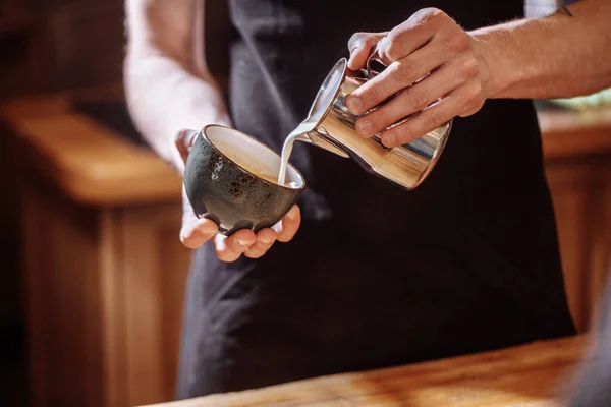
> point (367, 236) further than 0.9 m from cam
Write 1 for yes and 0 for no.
1
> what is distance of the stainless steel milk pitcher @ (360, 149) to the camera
0.974 m.
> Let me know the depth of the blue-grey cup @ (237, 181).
0.956 m.
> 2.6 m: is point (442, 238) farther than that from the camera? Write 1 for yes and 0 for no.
0
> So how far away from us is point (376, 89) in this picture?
0.941 m.
